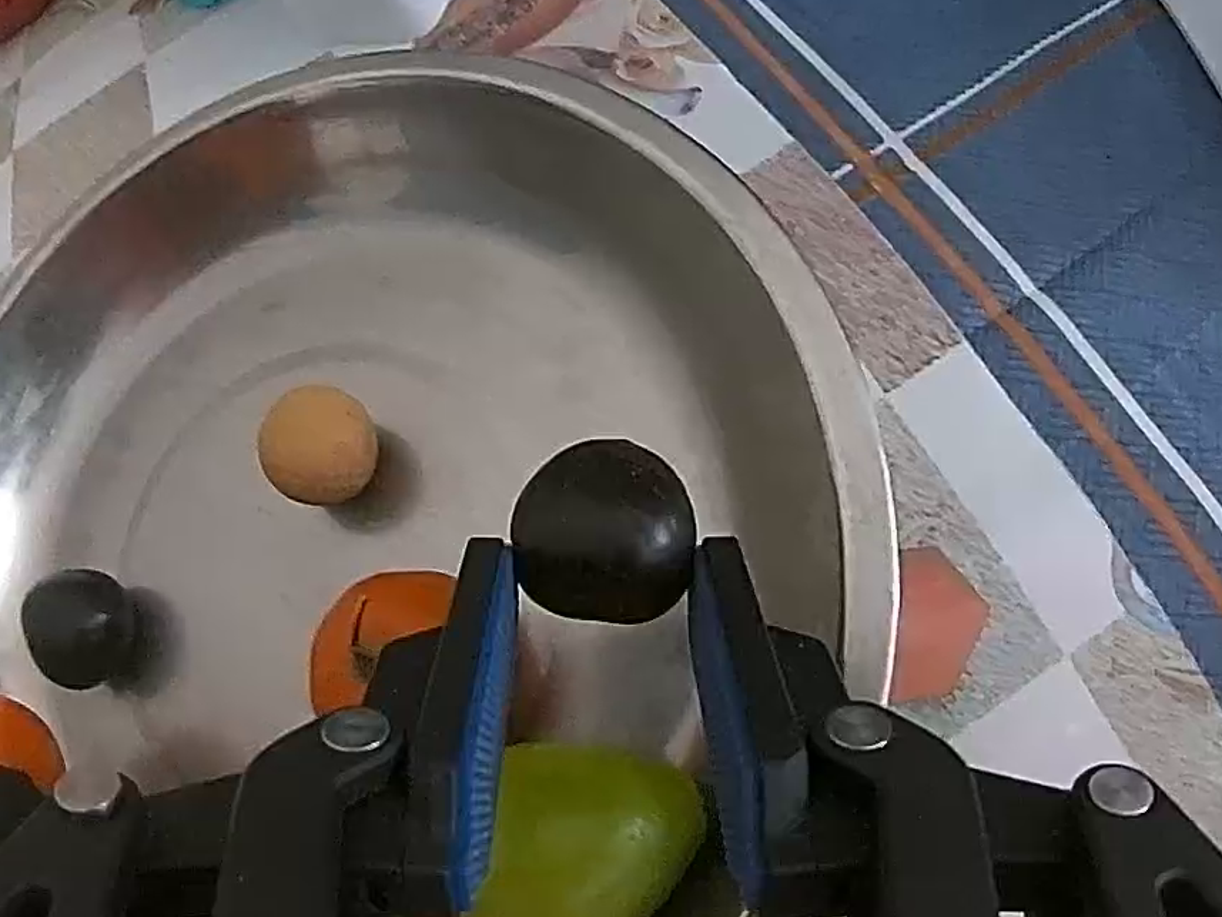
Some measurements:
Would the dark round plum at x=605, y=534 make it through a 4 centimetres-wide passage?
yes
